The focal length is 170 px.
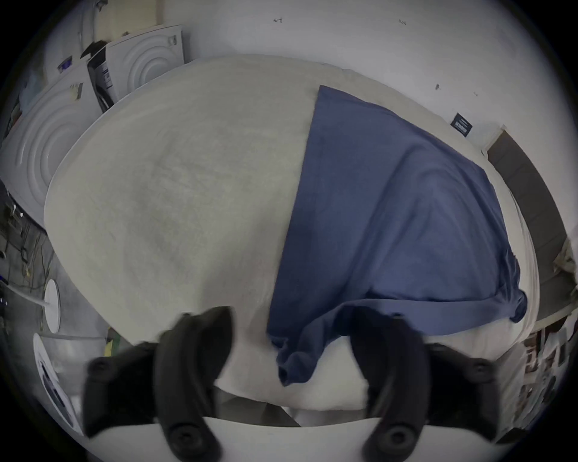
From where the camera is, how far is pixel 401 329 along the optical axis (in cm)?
6.3

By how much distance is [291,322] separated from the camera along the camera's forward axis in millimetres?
118

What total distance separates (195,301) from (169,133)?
0.813 feet

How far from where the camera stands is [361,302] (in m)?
0.131

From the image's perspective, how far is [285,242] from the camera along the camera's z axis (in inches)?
5.69

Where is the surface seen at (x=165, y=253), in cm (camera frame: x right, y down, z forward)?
(-10.9, 2.0, 12.5)

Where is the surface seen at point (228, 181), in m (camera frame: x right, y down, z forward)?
(-0.062, -0.051, 0.164)

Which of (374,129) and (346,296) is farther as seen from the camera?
(374,129)

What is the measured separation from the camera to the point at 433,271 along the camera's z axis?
0.149 meters

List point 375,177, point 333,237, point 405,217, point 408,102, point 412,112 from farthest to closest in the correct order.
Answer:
point 408,102, point 412,112, point 375,177, point 405,217, point 333,237

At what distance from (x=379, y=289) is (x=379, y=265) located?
2.2 cm

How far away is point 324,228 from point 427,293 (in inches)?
5.49

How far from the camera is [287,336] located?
4.44 inches

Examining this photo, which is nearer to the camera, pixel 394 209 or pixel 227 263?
pixel 227 263

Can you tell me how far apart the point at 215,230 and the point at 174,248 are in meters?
0.041

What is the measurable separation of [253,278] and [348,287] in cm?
7.9

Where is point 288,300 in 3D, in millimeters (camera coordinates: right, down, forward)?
(-1, 53, 125)

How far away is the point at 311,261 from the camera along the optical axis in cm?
13.9

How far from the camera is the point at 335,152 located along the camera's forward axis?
205mm

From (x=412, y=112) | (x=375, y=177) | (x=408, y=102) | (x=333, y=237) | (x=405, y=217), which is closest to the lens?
(x=333, y=237)

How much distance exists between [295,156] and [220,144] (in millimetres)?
96

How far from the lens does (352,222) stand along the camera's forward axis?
0.160 m

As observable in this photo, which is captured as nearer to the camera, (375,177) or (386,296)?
(386,296)
